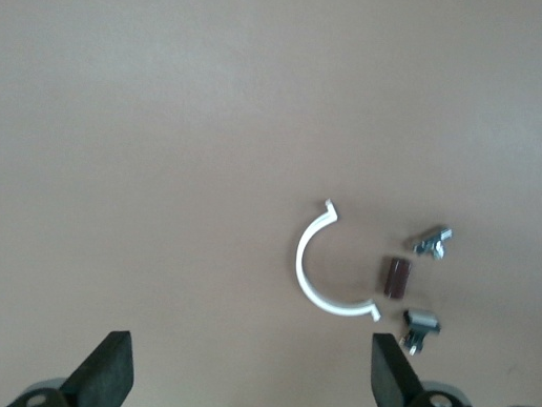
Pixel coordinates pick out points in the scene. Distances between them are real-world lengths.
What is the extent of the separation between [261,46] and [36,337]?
0.603 meters

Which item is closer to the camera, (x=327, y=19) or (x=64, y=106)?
(x=327, y=19)

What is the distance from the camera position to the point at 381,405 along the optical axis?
0.449 feet

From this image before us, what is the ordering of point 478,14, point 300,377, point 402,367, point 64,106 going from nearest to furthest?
1. point 402,367
2. point 478,14
3. point 64,106
4. point 300,377

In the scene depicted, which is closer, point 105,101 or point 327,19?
point 327,19

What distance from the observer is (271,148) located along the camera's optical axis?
0.612 metres

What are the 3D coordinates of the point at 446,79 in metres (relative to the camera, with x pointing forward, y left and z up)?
(0.579, -0.253, 0.178)

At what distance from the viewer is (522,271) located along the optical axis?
62.2 cm

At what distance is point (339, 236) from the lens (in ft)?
2.065

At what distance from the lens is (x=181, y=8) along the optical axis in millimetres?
584

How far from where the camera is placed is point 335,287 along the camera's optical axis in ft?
2.115

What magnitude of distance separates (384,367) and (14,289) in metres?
0.722

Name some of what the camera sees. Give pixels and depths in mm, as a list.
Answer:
- white clamp (301, 262): 640 mm

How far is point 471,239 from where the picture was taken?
61.7cm

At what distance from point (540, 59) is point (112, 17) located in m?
0.617

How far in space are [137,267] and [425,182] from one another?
0.471 meters

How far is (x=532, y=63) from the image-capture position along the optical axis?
56.8 centimetres

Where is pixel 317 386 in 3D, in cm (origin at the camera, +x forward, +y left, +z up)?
(67.7, -7.8, -30.6)
